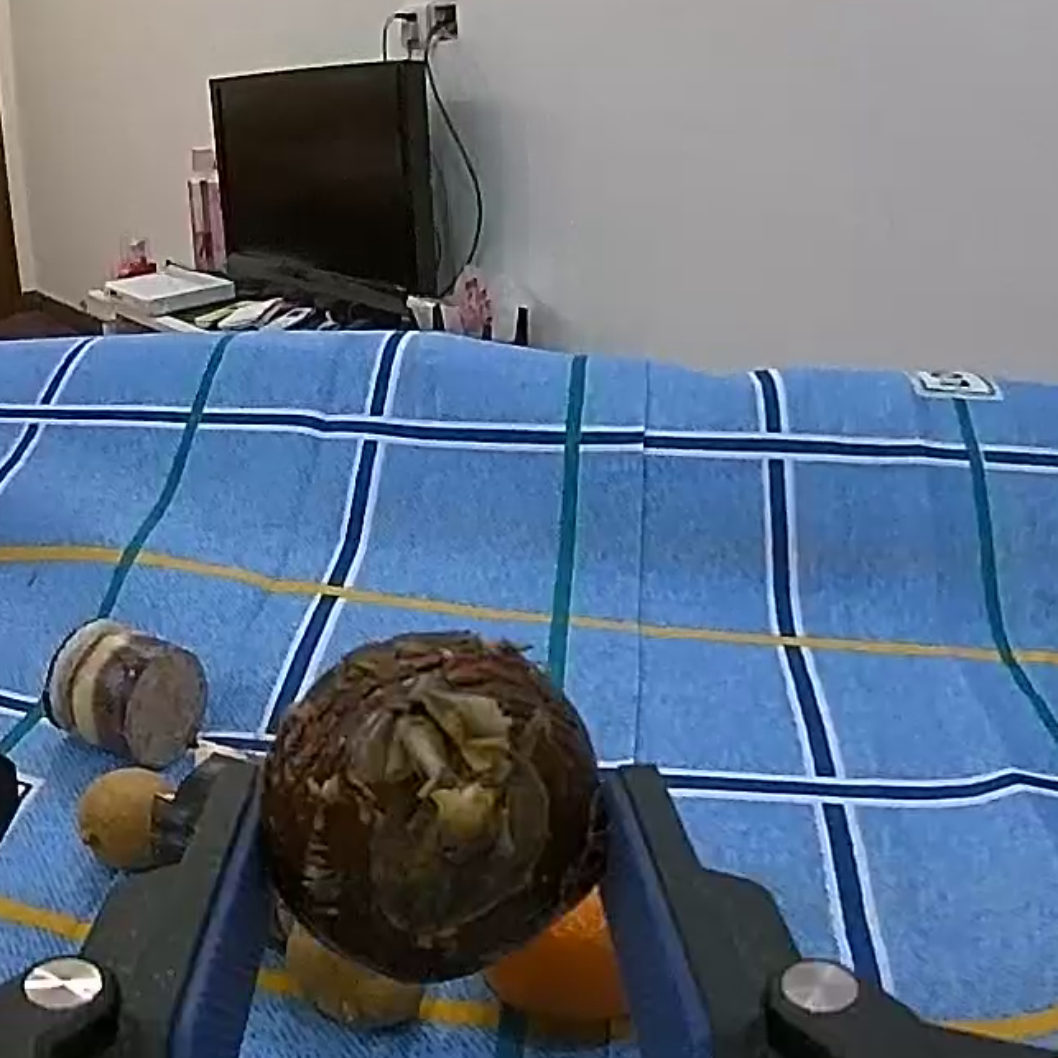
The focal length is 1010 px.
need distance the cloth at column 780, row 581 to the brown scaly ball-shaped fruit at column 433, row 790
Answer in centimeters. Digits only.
26.3
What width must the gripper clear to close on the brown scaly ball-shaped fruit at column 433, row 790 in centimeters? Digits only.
3.8
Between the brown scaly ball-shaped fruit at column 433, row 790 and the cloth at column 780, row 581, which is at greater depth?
cloth
